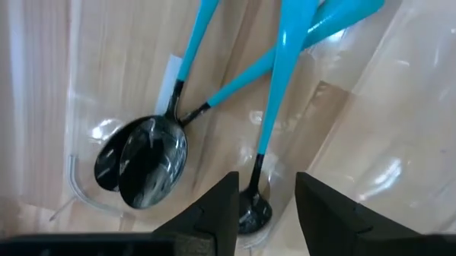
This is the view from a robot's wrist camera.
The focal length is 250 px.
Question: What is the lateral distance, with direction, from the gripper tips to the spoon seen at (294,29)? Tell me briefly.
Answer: 1.2 cm right, approximately.

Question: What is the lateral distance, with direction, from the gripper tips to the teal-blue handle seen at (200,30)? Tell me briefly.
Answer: 3.3 cm left, approximately.

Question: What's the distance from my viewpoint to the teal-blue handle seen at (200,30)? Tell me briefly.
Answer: Close to 12.2 cm.

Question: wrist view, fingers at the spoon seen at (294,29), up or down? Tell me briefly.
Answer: Move up in the image.

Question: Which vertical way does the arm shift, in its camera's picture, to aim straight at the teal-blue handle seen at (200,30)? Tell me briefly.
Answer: Go up.

